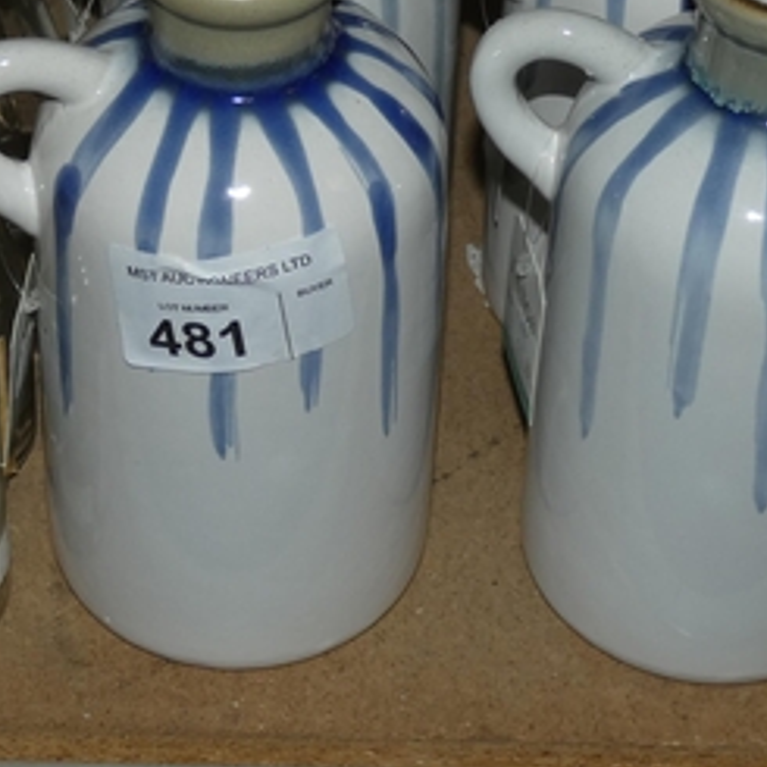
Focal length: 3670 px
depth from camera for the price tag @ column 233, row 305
Roughly 1054 mm.
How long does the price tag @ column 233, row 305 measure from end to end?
Roughly 66 mm.
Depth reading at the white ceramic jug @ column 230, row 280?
Roughly 1051 mm.
